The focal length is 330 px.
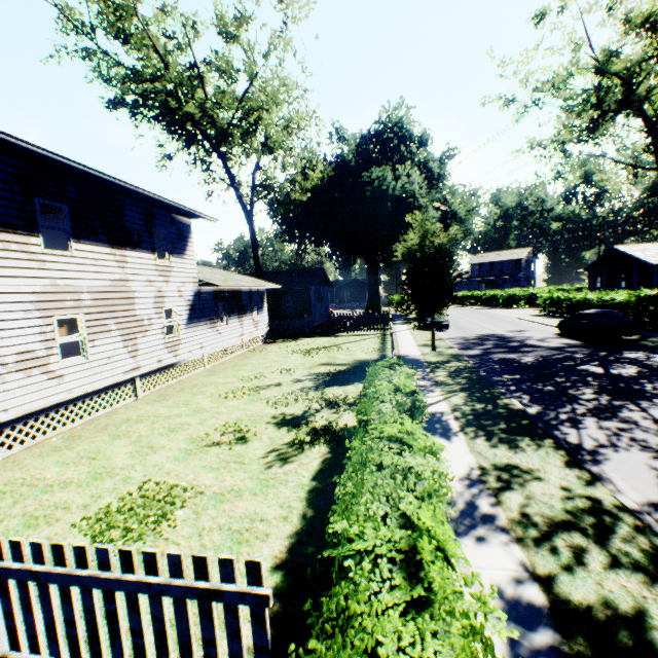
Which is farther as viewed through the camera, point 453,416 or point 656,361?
point 656,361

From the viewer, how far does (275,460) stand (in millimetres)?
7664

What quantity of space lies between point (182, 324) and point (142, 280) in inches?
125

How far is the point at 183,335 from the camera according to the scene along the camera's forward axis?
53.5 ft

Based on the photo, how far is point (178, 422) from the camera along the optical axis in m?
10.5

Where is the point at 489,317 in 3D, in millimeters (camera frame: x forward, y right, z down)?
(35438, 17331, -1274)

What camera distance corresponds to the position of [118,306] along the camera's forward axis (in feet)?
40.9

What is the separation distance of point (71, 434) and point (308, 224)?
108 feet

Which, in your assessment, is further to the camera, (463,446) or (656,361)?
(656,361)

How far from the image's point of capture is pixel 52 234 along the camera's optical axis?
48.4 ft

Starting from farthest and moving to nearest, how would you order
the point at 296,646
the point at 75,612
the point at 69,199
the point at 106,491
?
the point at 69,199, the point at 106,491, the point at 296,646, the point at 75,612

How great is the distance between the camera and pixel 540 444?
7.36 meters

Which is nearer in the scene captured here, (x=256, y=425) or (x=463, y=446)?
(x=463, y=446)

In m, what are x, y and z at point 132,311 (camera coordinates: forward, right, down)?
(13.10, -7.84, -0.72)

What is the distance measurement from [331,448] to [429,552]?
571 centimetres

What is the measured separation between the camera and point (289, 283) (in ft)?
113

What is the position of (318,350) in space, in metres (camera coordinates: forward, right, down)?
(22.08, -0.72, 1.41)

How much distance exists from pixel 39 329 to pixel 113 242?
4.30 meters

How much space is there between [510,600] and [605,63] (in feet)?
95.1

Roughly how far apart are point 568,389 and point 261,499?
10.7 metres

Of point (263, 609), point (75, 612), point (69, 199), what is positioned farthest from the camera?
point (69, 199)

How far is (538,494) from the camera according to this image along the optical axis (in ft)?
18.6

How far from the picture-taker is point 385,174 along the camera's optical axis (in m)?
36.8
